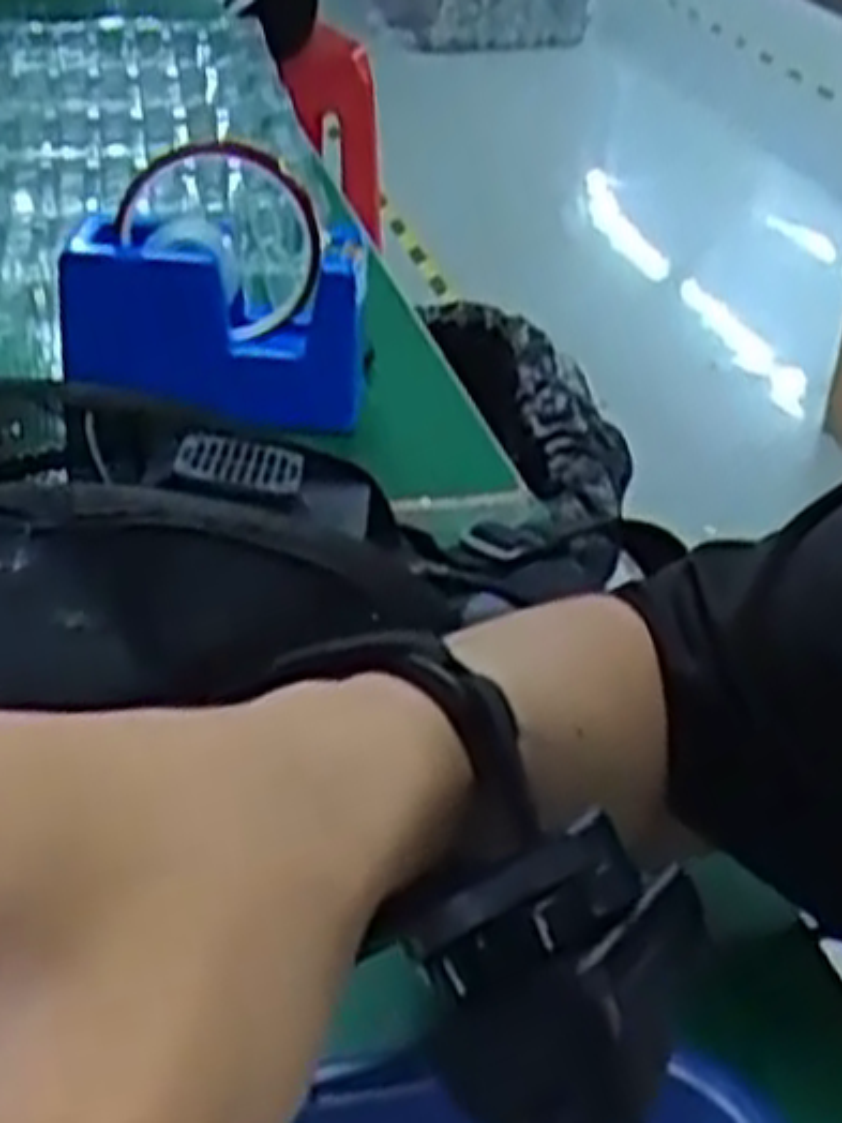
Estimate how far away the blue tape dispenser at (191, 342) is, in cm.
69.1
